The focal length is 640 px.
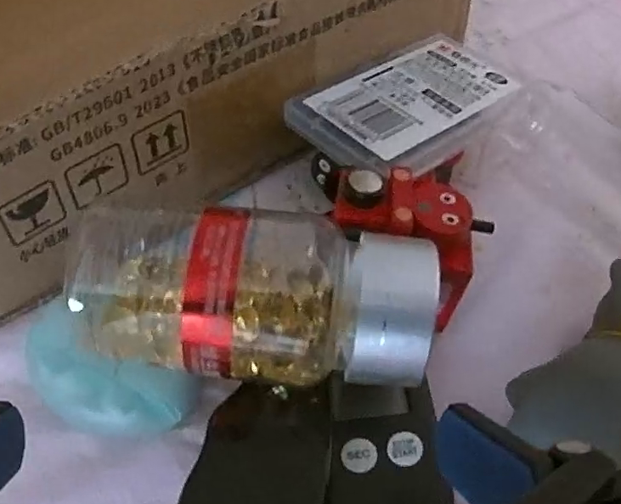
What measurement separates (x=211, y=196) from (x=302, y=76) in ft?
0.184

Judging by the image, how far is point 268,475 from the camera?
16.2cm

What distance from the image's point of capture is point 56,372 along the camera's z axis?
0.579 feet

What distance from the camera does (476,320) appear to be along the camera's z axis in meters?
0.216

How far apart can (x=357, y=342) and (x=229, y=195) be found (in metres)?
0.113

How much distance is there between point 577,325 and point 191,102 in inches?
6.16

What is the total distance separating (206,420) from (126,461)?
2.8 centimetres

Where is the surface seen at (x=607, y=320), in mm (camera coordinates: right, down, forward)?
(93, 21, 180)

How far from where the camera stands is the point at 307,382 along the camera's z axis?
6.21 inches

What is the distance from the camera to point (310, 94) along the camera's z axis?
22.8cm

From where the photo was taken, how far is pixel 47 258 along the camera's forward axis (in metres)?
0.197

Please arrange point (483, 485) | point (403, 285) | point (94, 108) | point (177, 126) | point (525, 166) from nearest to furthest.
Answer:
point (483, 485) → point (403, 285) → point (94, 108) → point (177, 126) → point (525, 166)

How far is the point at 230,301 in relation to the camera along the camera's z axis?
0.475 feet

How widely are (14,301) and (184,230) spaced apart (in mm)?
88

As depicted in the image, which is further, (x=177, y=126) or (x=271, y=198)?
(x=271, y=198)

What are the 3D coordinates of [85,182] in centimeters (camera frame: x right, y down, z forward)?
(-7.0, -2.2, 18.8)

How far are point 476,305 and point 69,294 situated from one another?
0.139m

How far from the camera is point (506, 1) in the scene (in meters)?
0.351

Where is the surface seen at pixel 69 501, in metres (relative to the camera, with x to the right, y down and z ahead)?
(-0.071, 0.076, 0.170)

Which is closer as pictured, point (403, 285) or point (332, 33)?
point (403, 285)

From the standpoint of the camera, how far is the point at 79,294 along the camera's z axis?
0.148 m

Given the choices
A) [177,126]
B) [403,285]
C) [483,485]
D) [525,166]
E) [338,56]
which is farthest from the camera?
[525,166]

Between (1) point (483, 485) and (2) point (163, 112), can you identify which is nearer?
(1) point (483, 485)
